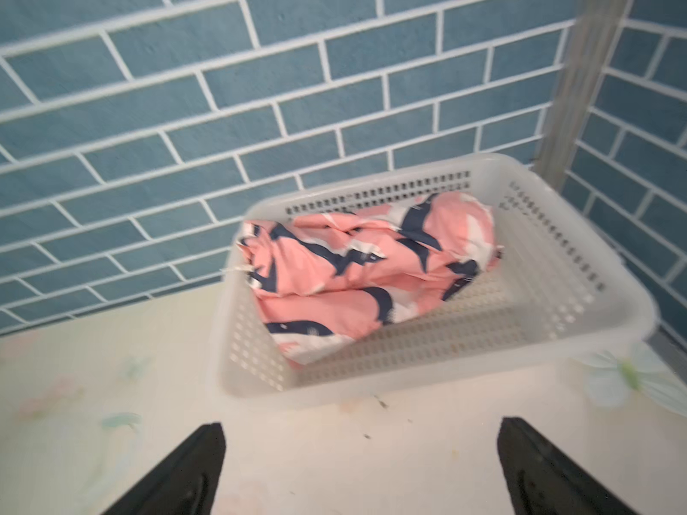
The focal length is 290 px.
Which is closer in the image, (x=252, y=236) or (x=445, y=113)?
(x=252, y=236)

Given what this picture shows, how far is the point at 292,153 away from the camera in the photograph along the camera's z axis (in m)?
0.372

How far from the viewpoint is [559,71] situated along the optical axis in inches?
14.37

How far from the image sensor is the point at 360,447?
0.275 metres

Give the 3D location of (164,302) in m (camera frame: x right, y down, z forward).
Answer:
(-0.286, 0.068, 0.469)

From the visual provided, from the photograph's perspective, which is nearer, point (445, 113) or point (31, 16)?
point (31, 16)

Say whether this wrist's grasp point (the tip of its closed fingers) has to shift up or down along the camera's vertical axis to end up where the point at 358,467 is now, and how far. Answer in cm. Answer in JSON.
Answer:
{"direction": "down", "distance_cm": 12.9}

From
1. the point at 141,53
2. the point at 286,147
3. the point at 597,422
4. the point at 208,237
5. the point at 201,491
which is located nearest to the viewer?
the point at 201,491

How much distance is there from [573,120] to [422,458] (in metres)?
0.436

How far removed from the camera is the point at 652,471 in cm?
22.4

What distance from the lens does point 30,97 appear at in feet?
0.970

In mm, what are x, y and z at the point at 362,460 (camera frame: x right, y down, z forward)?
(18, 178, 268)

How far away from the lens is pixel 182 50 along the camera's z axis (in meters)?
0.291

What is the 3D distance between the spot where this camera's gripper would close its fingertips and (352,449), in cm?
21.7

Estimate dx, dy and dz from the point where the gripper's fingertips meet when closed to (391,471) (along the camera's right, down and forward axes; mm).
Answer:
(41, 128, 163)

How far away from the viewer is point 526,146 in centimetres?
42.1

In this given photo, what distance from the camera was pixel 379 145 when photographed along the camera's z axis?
381 millimetres

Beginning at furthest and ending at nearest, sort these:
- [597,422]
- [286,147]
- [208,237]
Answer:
[208,237] > [286,147] > [597,422]

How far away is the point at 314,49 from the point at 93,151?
27.1 centimetres

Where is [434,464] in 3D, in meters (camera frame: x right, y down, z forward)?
(0.082, 0.173, 0.255)

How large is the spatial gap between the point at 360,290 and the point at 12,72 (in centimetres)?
38.9

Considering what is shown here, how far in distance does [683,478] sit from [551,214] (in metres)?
0.223

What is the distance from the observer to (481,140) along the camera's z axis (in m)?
0.403

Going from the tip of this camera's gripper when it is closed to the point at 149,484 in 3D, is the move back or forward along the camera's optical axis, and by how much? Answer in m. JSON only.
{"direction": "back", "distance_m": 0.026}

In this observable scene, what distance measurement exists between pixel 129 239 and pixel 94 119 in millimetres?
160

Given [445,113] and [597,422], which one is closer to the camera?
[597,422]

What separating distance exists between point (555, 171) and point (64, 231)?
70.2 cm
